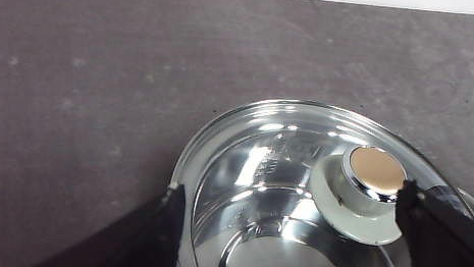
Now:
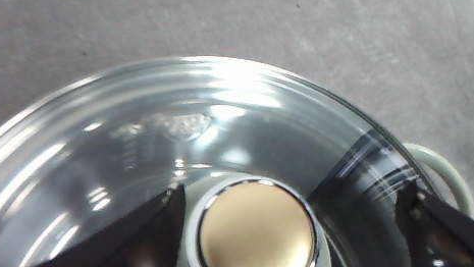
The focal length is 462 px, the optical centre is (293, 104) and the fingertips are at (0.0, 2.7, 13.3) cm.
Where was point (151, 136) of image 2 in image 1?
[285, 151]
